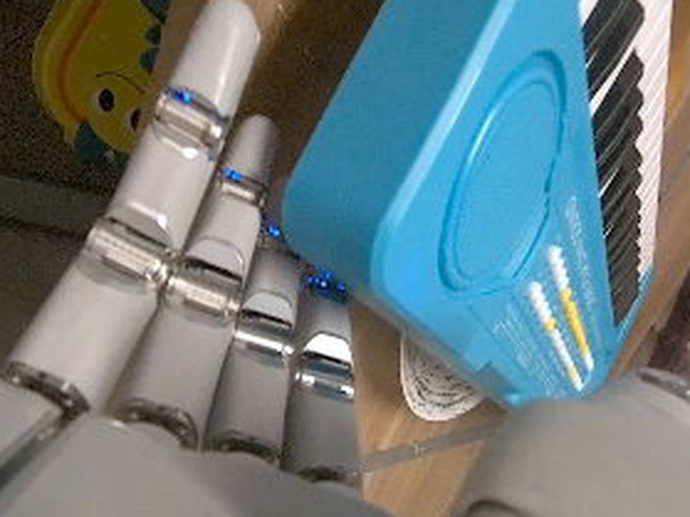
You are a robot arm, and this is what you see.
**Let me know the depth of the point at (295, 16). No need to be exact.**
About 19cm.

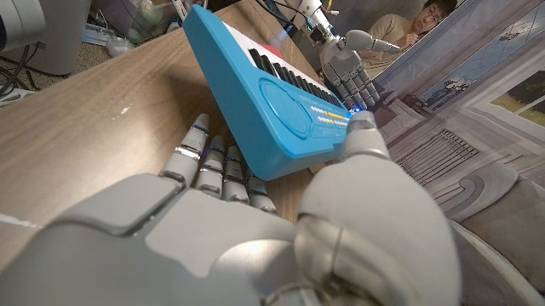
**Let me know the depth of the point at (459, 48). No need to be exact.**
About 79cm.

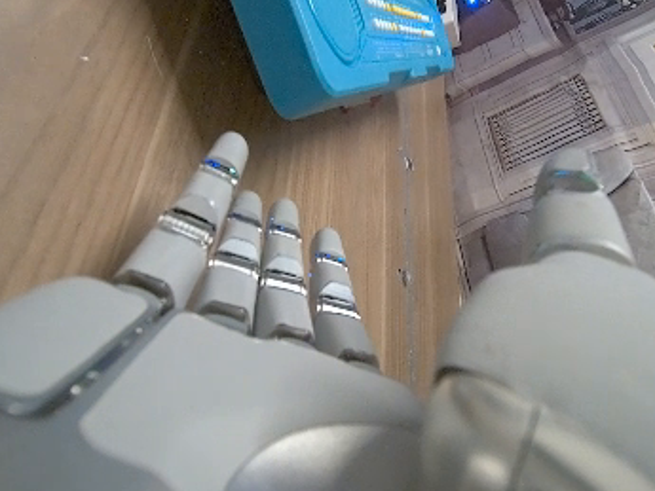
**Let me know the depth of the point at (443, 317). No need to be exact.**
About 63cm.

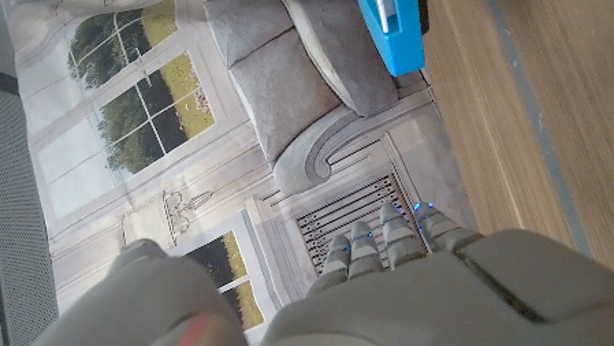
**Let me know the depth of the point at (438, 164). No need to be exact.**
About 52cm.

